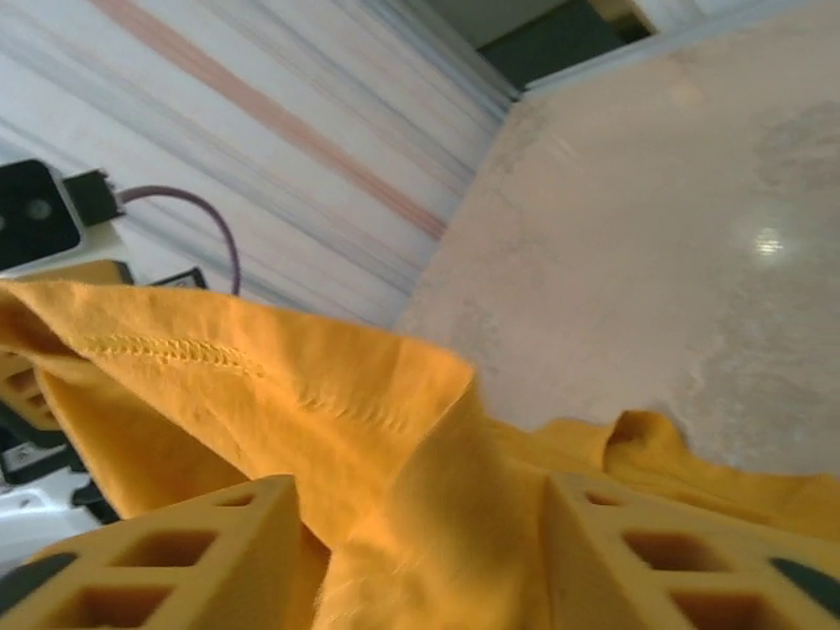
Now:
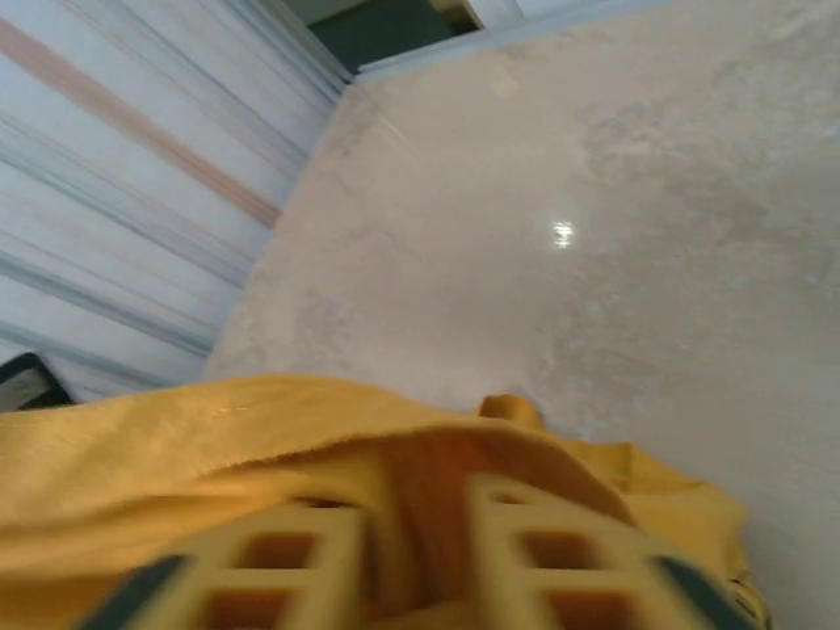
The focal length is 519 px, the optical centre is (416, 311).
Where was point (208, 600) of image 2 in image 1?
on the gripper
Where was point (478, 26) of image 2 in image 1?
[650, 32]
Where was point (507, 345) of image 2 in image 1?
[654, 362]
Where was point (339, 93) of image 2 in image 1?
[506, 111]
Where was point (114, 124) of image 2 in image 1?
[312, 154]
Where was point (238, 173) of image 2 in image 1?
[411, 191]
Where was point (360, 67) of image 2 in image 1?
[527, 84]
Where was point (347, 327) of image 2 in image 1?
[498, 335]
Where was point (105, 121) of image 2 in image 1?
[306, 152]
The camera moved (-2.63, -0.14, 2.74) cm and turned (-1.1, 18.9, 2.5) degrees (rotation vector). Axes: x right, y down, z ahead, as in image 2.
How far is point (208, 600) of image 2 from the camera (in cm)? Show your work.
Match in image 1: it moves with the camera, so can't triangulate
Estimated depth ≈ 5.6 cm
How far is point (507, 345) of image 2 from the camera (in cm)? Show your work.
Match in image 1: (654, 362)
Lens distortion: small
Corrected for the turn = (654, 362) rotated by (1.1, -18.9, -2.5) degrees = (470, 342)
Parallax in x = 470 - 507 = -37 px
Pixels from centre = 470 - 416 = 54 px
Depth = (focal length * move right - pixels from centre * move ahead) / parallax = (519 * (-2.63) - 54 * 2.74) / (-37) = (-1364.97 - 147.96) / (-37) = -1512.93 / (-37) = 40.9 cm
